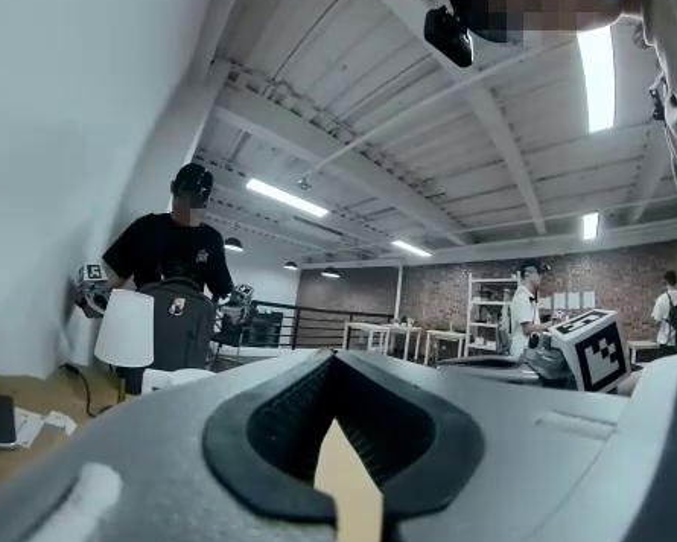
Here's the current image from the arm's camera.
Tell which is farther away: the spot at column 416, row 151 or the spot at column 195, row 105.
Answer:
The spot at column 416, row 151.
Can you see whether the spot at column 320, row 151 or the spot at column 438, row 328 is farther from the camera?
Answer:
The spot at column 438, row 328.
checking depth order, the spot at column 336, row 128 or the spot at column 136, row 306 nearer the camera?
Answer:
The spot at column 136, row 306.
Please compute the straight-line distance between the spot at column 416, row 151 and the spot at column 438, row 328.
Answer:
12.9 feet.
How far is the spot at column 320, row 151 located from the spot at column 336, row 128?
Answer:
1.2 feet.
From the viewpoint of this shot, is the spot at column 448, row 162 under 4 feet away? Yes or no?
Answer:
No.
